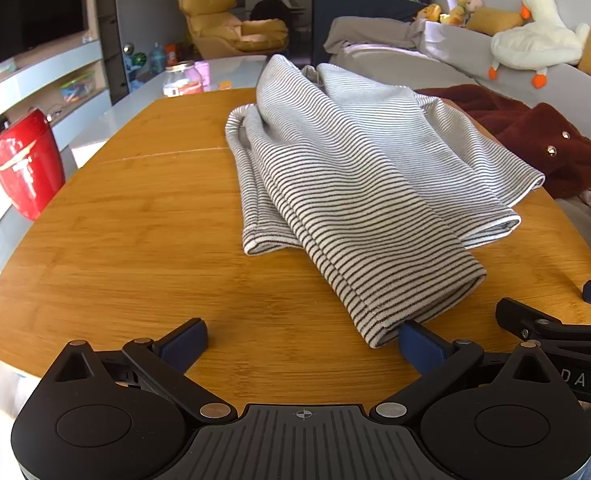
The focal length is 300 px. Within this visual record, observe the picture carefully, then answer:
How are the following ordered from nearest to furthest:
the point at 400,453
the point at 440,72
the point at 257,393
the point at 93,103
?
the point at 400,453, the point at 257,393, the point at 440,72, the point at 93,103

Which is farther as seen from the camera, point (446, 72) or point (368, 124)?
point (446, 72)

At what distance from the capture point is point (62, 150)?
1693 millimetres

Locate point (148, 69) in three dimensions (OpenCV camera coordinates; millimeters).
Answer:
(-2033, -2371, 3262)

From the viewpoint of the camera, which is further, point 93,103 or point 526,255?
point 93,103

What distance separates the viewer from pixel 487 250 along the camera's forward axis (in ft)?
0.636

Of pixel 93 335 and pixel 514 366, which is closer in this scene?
pixel 514 366

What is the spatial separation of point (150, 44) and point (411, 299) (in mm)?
4360

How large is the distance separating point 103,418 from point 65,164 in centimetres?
217.2

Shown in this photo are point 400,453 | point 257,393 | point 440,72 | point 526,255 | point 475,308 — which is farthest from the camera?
point 440,72

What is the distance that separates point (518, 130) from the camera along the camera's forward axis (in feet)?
1.210

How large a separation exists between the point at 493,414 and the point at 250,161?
246 millimetres

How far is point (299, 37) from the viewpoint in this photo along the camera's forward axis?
3.648 metres

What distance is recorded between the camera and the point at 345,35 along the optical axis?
1.780 m

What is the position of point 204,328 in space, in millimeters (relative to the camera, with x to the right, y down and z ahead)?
(-45, 44, 139)

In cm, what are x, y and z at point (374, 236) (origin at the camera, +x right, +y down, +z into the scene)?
(4.7, -0.3, 17.2)

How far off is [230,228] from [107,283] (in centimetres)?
9.8

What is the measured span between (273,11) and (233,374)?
394.2 centimetres

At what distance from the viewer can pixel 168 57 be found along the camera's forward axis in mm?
3522

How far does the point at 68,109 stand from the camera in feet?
5.703

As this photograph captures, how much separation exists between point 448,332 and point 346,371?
65 mm

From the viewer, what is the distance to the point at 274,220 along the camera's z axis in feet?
0.649

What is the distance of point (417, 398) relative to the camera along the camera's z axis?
6.3 cm
